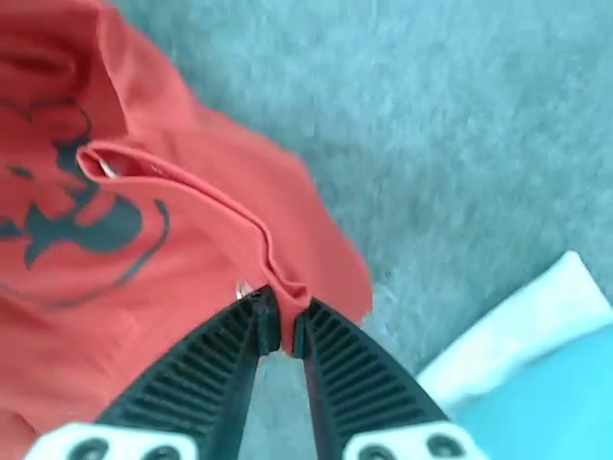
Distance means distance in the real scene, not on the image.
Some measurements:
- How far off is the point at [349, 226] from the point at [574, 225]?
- around 5.5in
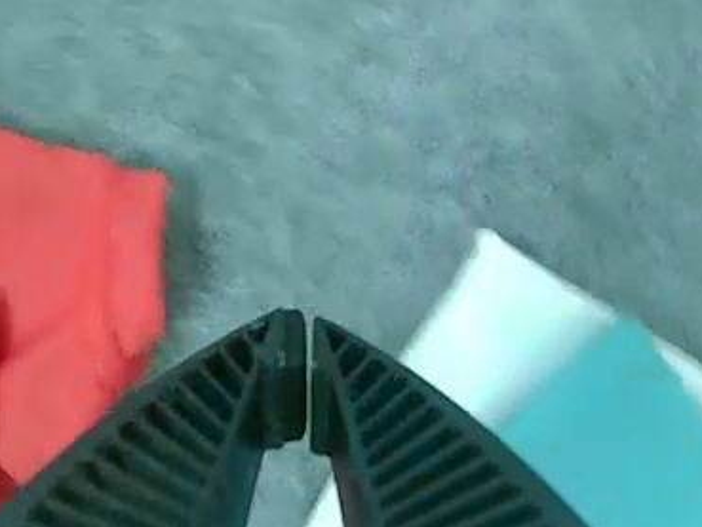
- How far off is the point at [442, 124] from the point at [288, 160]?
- around 2.2in
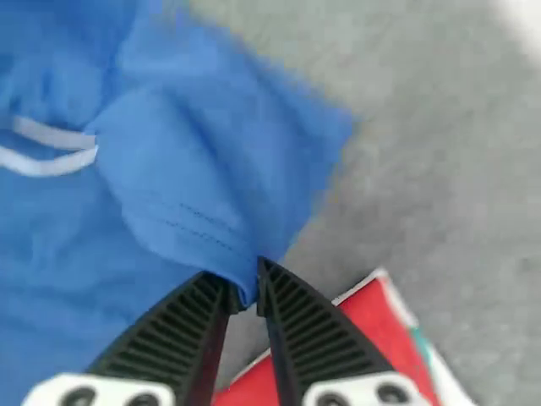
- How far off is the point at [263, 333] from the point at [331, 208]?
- around 3.7in
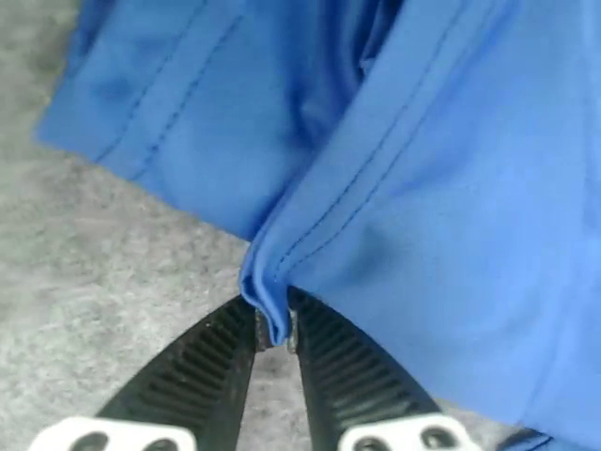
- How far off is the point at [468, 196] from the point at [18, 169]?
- around 4.8in
